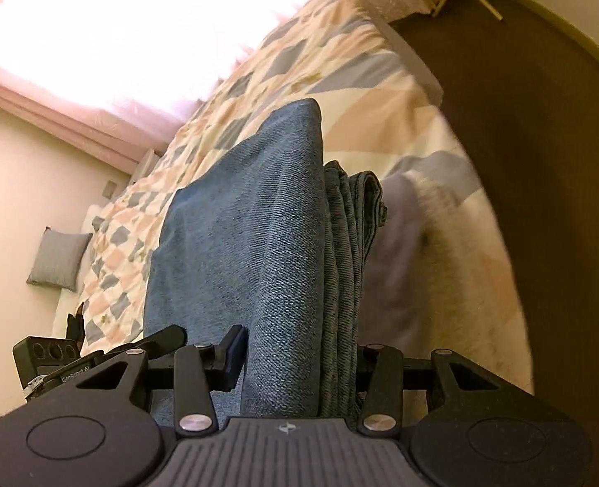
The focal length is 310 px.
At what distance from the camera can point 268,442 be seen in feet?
0.164

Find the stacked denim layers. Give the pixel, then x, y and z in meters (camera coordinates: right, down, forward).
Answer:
[345,270], at (0.017, 0.010, 0.115)

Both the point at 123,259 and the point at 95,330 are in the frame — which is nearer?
the point at 95,330

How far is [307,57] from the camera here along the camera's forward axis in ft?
2.216

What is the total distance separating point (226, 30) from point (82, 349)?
191.7cm

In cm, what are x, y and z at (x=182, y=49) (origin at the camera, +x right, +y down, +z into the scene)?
(-70.8, -122.5, 156.6)

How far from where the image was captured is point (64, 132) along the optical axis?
1.839 m

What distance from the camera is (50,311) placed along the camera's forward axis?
1.569m

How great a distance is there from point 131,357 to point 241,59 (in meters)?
2.024

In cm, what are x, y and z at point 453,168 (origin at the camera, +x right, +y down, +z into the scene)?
(17.9, -8.8, 32.3)

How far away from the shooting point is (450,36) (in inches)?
46.59

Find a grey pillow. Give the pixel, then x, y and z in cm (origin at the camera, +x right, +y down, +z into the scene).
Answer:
[57,258], at (-159.1, 7.9, 159.0)

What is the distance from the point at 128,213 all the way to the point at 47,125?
131.2 centimetres

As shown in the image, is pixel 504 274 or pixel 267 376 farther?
pixel 504 274

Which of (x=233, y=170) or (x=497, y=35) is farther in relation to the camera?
(x=497, y=35)

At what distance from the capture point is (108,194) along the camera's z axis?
225.7 centimetres

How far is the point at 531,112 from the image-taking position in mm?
810

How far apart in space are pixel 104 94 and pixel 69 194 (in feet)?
2.751

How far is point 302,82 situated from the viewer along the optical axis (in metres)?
0.554
